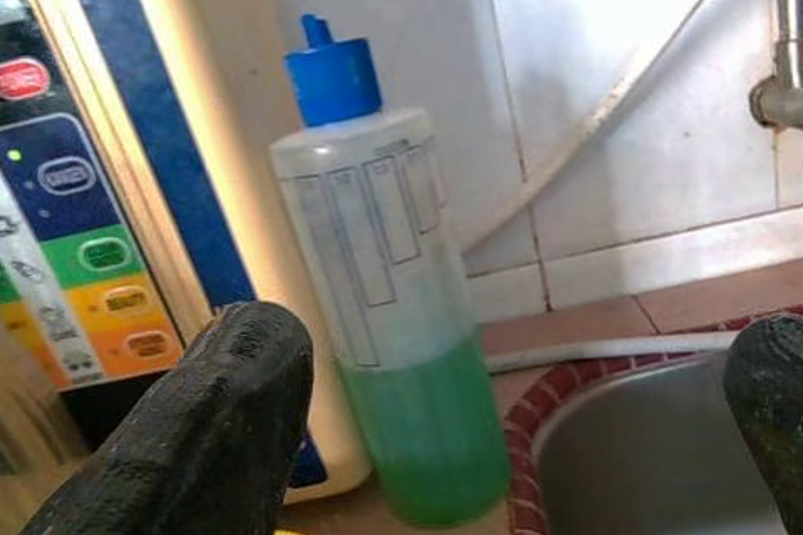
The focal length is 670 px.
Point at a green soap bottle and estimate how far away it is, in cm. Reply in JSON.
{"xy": [400, 323], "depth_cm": 25.5}
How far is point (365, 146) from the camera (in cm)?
23.4
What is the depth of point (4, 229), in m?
0.242
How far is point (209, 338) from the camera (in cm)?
8.4
